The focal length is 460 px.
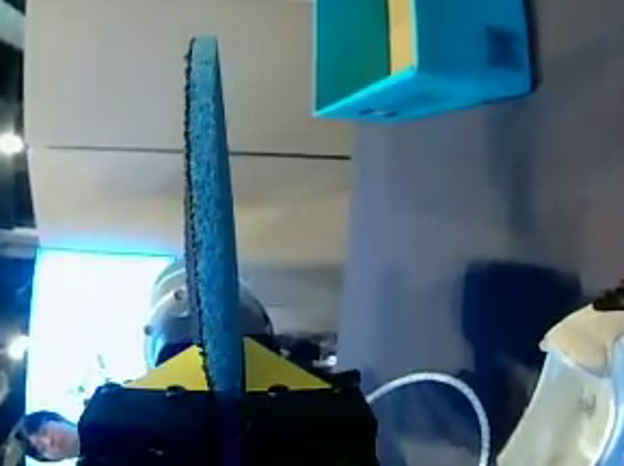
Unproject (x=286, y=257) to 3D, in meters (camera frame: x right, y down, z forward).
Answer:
(-0.122, 0.120, 2.187)

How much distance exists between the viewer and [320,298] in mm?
2327

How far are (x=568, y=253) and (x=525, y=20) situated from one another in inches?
9.19

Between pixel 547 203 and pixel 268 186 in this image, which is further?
pixel 268 186

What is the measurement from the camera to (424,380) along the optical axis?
2.089 feet

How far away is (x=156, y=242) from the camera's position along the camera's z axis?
2026mm

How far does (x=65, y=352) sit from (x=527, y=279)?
1.851m

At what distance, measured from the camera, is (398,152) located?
0.744 metres

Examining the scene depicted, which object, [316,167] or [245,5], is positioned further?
[316,167]

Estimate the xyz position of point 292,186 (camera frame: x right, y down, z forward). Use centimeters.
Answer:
(-8.7, -20.8, 204.3)

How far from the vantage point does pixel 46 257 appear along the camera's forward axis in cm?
175.2

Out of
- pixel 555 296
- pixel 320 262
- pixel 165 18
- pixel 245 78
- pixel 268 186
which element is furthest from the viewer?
pixel 320 262

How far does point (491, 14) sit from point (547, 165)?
0.155 meters

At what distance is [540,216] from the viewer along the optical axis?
415 millimetres

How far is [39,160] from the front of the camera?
5.715 ft

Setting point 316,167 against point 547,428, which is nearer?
point 547,428

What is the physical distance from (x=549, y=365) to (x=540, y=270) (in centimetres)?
14.9

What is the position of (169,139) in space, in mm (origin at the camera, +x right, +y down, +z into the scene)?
(-601, -396, 1832)

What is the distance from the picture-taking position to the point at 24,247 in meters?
5.204

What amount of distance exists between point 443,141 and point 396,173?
0.525ft

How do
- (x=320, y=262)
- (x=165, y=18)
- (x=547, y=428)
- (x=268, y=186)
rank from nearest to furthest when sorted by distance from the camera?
(x=547, y=428)
(x=165, y=18)
(x=268, y=186)
(x=320, y=262)

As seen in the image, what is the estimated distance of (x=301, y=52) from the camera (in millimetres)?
1789

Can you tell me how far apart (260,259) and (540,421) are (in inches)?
75.46
